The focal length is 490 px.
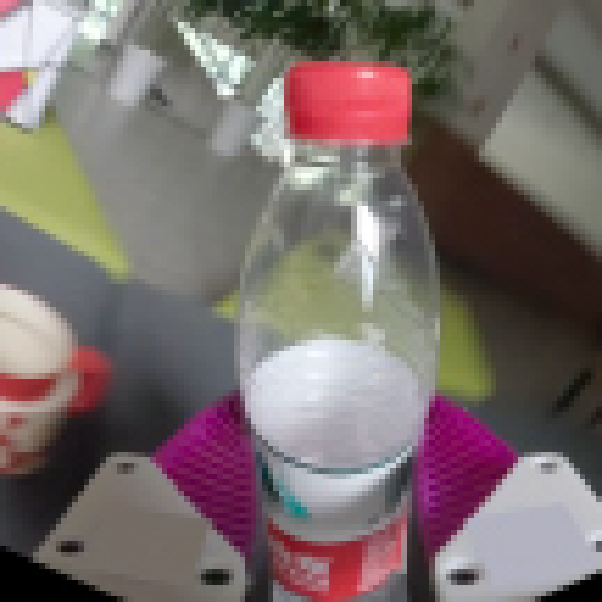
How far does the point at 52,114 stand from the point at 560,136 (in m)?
7.07

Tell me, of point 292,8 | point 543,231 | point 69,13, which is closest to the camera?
point 69,13

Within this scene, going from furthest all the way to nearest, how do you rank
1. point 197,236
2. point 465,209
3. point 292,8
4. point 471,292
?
point 465,209, point 471,292, point 292,8, point 197,236

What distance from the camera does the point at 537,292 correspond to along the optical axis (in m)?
5.69

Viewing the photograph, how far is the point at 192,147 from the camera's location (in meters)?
3.41

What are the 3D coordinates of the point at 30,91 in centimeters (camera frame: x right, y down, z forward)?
(-44.7, -31.1, 64.8)

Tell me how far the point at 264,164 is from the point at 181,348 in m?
4.19

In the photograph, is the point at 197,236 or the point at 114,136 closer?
the point at 197,236

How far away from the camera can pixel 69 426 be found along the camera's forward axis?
12.74 inches

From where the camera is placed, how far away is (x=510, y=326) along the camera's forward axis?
411.1 centimetres

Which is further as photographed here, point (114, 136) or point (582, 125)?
point (582, 125)

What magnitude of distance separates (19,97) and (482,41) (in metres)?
4.31

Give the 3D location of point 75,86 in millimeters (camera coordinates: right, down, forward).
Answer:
(-1661, -1452, 2992)

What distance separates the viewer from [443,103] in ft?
13.17

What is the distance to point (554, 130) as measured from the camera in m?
6.07

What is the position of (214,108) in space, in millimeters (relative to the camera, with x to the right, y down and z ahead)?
(-992, -2107, 5091)

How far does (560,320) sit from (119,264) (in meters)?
6.67

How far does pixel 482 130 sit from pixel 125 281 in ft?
14.74

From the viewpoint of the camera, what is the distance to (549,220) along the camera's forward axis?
5186mm

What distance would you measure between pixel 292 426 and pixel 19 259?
441mm

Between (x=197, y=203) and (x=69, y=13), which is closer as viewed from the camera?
(x=69, y=13)

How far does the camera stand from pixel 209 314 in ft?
1.96

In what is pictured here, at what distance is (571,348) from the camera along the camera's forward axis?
490.7 centimetres
